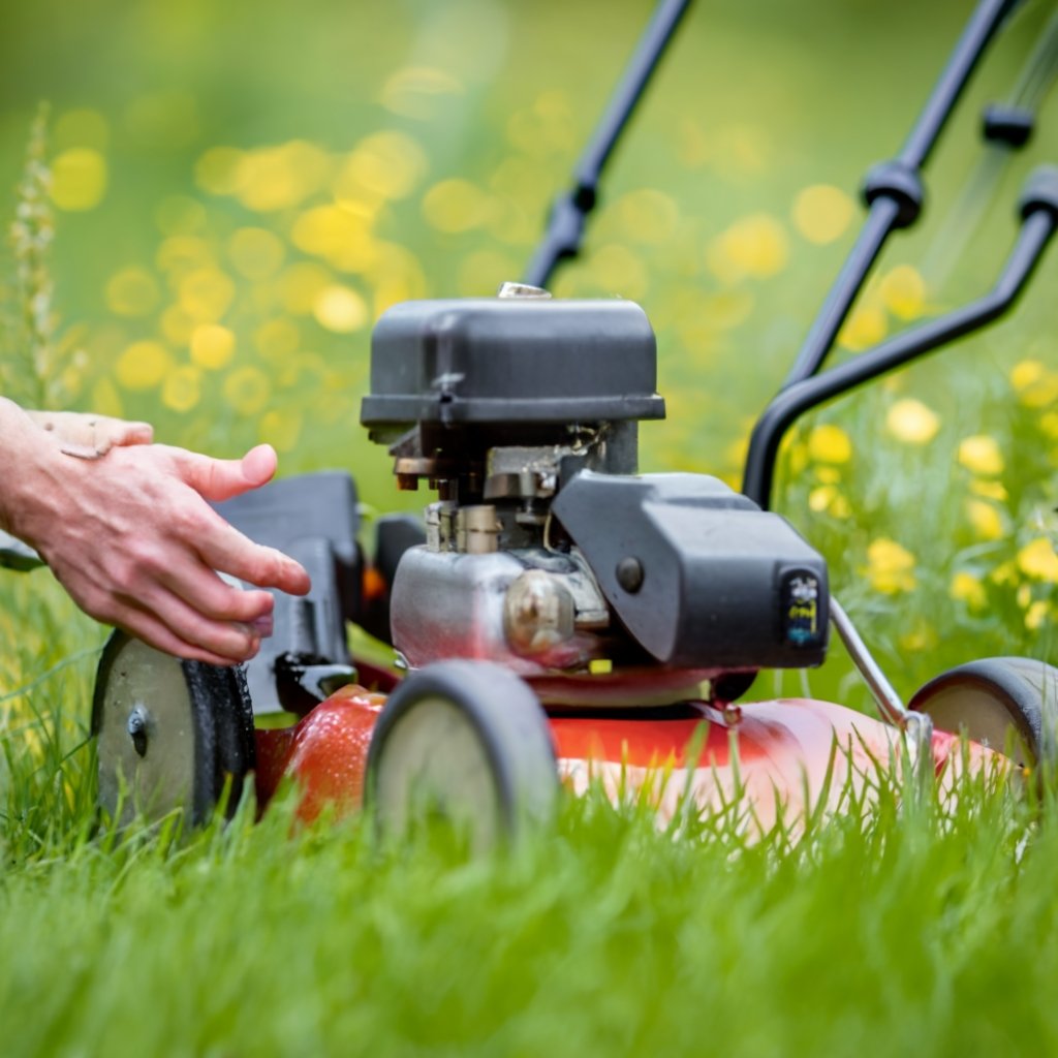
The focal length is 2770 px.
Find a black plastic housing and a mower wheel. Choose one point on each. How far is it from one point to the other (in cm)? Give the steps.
Black plastic housing: pixel (512, 363), depth ≈ 204.8 cm
Mower wheel: pixel (168, 734), depth ≈ 216.5 cm
Gap in the image plane ≈ 39.0 cm
Depth gap = 216.5 − 204.8 = 11.7 cm
Total distance = √(gap in the image plane² + depth gap²) = √(39.0² + 11.7²) = 40.7 cm
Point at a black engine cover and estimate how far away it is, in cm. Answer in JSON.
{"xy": [701, 570], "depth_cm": 195.0}
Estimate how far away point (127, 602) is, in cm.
211.4
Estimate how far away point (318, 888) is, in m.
1.767
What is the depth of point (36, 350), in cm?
278.4
